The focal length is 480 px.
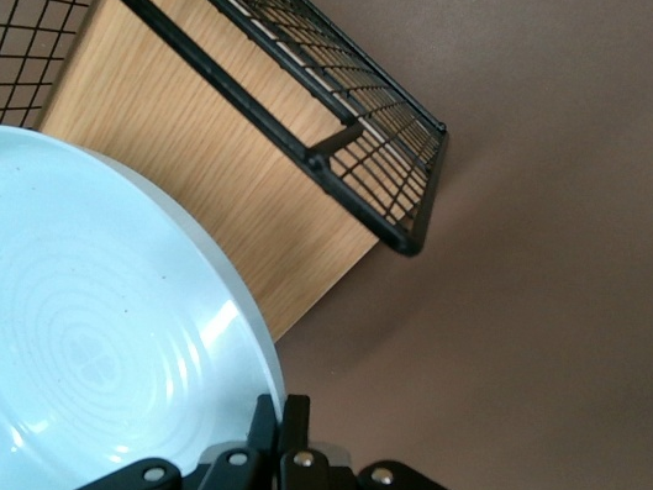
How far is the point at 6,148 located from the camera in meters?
0.15

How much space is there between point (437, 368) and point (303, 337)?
0.370 ft

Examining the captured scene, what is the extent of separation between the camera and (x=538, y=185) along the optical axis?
32.3 centimetres

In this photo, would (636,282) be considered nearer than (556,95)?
No

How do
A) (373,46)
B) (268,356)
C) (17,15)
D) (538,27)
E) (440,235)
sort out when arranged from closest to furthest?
(268,356) → (538,27) → (373,46) → (440,235) → (17,15)

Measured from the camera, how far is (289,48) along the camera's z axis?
0.17 meters

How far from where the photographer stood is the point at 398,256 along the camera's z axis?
0.36 metres

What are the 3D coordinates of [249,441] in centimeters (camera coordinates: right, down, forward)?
(-2.1, 5.3, 12.8)

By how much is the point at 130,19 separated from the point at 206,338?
0.13 meters

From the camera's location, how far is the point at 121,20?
191 mm

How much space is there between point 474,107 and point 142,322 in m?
0.25

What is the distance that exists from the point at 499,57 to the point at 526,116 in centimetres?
4.2

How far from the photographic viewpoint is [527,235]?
334 mm

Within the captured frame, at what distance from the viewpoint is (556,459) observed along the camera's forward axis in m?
0.38

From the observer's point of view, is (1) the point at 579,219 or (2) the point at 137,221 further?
(1) the point at 579,219

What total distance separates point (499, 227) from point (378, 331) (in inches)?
4.87

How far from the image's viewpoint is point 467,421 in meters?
0.39

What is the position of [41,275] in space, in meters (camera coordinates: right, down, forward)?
(-0.109, 0.012, 0.180)

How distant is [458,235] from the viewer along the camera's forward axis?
0.35 meters

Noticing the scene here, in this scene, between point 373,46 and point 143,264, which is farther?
point 373,46

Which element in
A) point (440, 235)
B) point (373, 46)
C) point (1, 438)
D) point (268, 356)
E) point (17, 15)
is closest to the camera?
point (268, 356)

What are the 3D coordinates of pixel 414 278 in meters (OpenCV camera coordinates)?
(0.066, 0.025, 0.364)

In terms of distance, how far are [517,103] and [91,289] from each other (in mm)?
273
